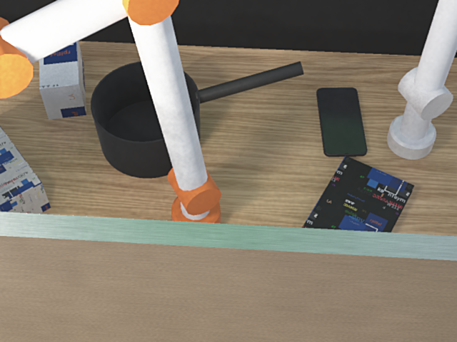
(1) How far is the box @ (x=63, y=83) from where the picture was taken? Round it. Tell me briefly.
Solution: Maybe 119 centimeters.
(2) Checking: how far is the book @ (x=360, y=199) from my camera right now? Round it. Answer in a sentence.
Solution: It's roughly 114 centimeters from the lens.
(3) Measure the straight-line distance from the book @ (x=360, y=199) to the phone @ (x=340, y=122). Round it. Answer in a sentence.
Solution: That's roughly 16 centimeters.
(4) Quick one: depth of the pot @ (x=139, y=119)? Round it. Tell me briefly.
Solution: 125 centimeters, roughly.
(5) What's the distance to the surface at (x=43, y=130) from the camera position? Round it. Tell me briefly.
Solution: About 124 centimeters.
(6) Answer this for the image: the surface at (x=36, y=5) closer to the camera than the phone @ (x=340, y=122)?
Solution: no
(7) Of the surface at (x=195, y=216) and the surface at (x=131, y=325), is the latter farther from the camera?
Solution: no
